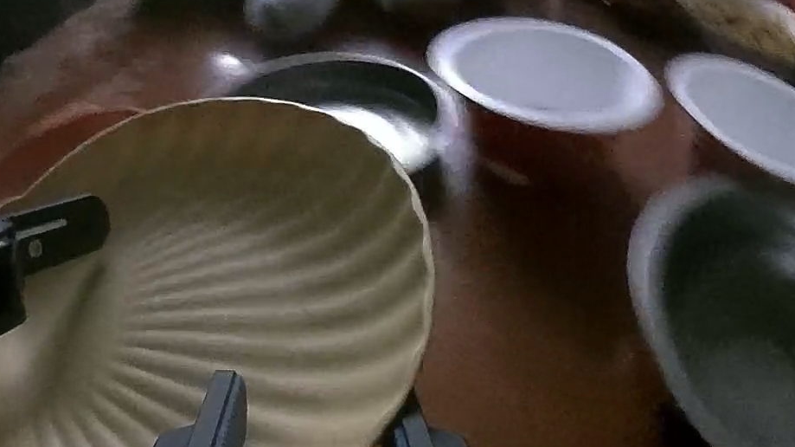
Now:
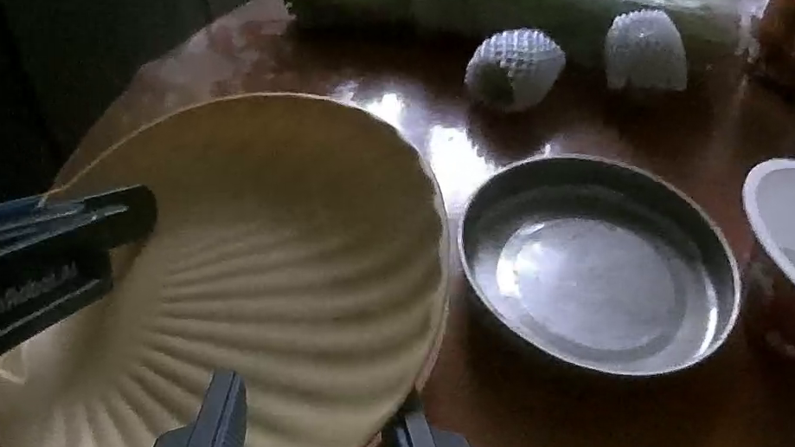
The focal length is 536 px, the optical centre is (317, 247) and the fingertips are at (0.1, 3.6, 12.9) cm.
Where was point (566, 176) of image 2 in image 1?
[310, 76]
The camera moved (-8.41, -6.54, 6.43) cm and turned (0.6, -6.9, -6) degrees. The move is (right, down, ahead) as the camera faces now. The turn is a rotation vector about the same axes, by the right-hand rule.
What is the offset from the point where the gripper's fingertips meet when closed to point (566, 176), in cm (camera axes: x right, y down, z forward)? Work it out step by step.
Same point in image 1: (310, 76)
Lens distortion: too large to triangulate
Depth ≈ 26.1 cm
Right of the camera ≈ 13.3 cm
Down from the camera ≈ -3.8 cm
From the fingertips = (right, down, depth) - fingertips = (13.3, -3.8, 26.1) - (0.1, 3.6, 12.9) = (13.2, -7.4, 13.2) cm
Is that point where the fingertips would close? no
